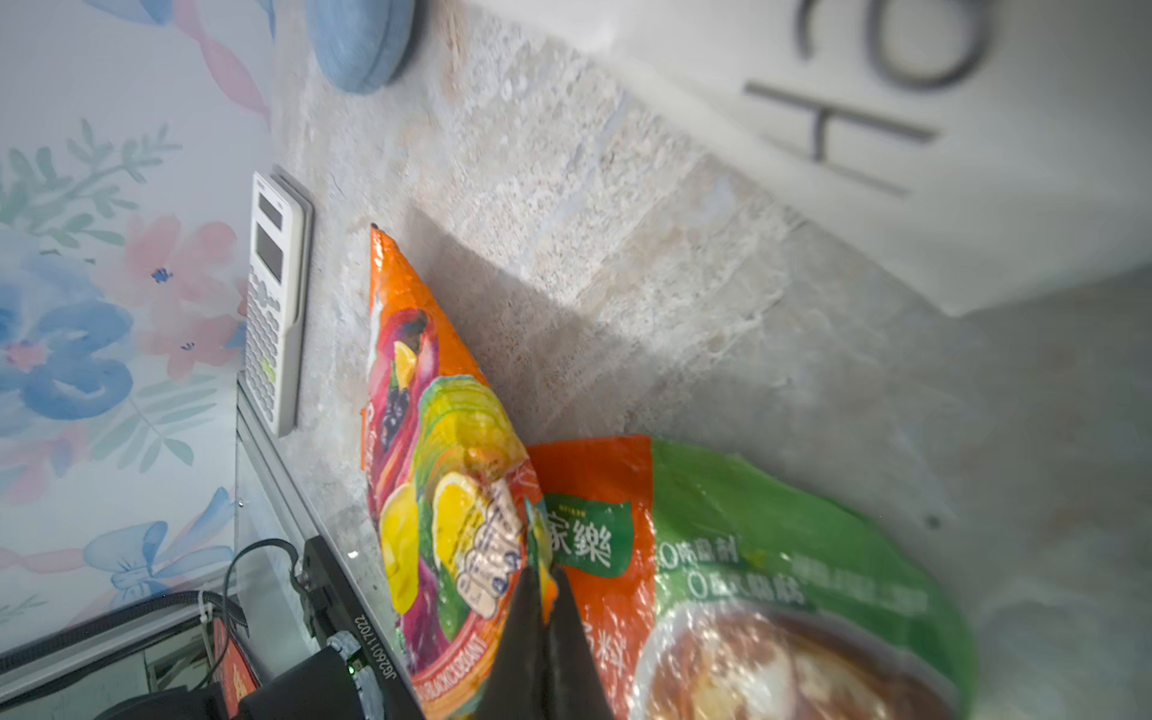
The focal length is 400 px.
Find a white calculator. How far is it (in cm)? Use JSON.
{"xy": [273, 300], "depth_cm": 27.6}
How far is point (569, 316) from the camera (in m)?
0.13
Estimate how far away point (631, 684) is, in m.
0.06
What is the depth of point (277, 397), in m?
0.30
